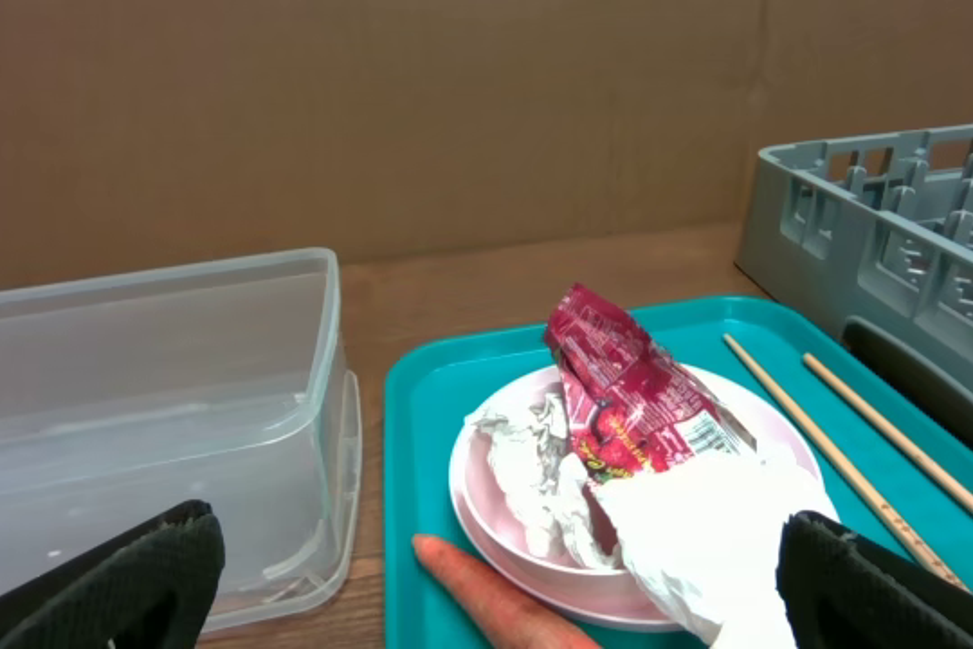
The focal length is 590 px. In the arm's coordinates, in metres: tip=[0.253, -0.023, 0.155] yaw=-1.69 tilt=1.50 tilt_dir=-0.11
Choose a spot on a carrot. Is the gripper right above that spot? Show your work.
Carrot: at (503, 613)
Where the gripper would land: below the image
Offset right in the image: about -0.007 m
Offset up in the image: about 0.079 m
Image right, in the arm's axes = (cos(yaw), sin(yaw)) = (cos(-1.69), sin(-1.69)) = (-0.119, -0.993)
Image up, in the arm's axes = (-sin(yaw), cos(yaw)) = (0.993, -0.119)
Move = offset right * image right + offset up * image up = -0.007 * (-0.119, -0.993) + 0.079 * (0.993, -0.119) = (0.079, -0.002) m
New position = tip + move = (0.253, -0.023) + (0.079, -0.002) = (0.332, -0.025) m
Length of the move = sqrt(0.079^2 + (-0.002)^2) = 0.079 m
Lined up (within 0.02 m)? 0.079 >= 0.02, so no
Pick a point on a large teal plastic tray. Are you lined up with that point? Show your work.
Large teal plastic tray: at (451, 372)
Where the gripper would land: below the image
Offset right in the image: about -0.048 m
Offset up in the image: about 0.284 m
Image right, in the arm's axes = (cos(yaw), sin(yaw)) = (cos(-1.69), sin(-1.69)) = (-0.119, -0.993)
Image up, in the arm's axes = (-sin(yaw), cos(yaw)) = (0.993, -0.119)
Move = offset right * image right + offset up * image up = -0.048 * (-0.119, -0.993) + 0.284 * (0.993, -0.119) = (0.288, 0.014) m
New position = tip + move = (0.253, -0.023) + (0.288, 0.014) = (0.541, -0.009) m
Length of the move = sqrt(0.288^2 + 0.014^2) = 0.288 m
Lined up (within 0.02 m)? 0.288 >= 0.02, so no
